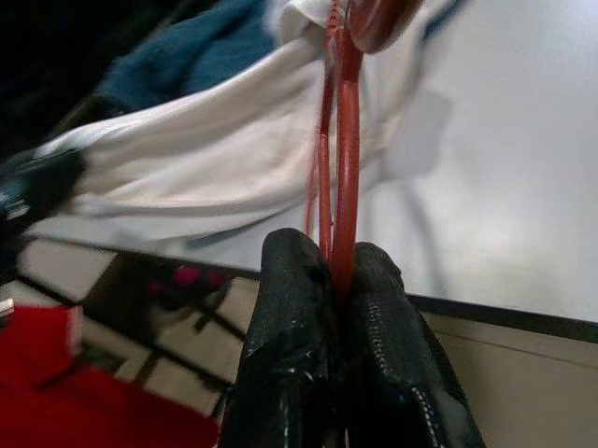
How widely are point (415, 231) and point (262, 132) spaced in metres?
0.12

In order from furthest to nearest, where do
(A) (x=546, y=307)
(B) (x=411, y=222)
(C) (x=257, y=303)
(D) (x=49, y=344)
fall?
(D) (x=49, y=344) > (B) (x=411, y=222) > (A) (x=546, y=307) > (C) (x=257, y=303)

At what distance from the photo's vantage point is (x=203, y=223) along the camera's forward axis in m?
0.26

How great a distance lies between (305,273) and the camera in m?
0.07

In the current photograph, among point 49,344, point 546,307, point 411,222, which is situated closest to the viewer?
point 546,307

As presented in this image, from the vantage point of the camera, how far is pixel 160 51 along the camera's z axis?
1.167 ft

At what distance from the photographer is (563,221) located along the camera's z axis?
0.16 metres

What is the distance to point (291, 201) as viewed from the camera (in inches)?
10.02

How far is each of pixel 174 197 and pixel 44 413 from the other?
20.21 inches

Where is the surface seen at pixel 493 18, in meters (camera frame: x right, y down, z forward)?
(0.138, -0.145, 0.271)

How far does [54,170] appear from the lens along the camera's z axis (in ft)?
0.69

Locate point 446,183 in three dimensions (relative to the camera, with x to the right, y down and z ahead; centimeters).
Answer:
(7.9, -2.0, 20.7)

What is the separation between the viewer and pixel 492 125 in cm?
21.4

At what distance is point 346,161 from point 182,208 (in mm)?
189

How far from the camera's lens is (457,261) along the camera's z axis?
17.8cm

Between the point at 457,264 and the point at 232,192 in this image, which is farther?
the point at 232,192

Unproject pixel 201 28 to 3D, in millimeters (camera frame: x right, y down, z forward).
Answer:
(-101, -192, 377)

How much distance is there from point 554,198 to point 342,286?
0.475ft

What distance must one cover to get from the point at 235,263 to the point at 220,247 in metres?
0.03

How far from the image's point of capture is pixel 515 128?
0.670ft

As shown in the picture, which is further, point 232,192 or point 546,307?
point 232,192

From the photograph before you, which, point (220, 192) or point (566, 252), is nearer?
point (566, 252)

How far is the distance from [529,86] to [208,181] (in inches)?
7.90
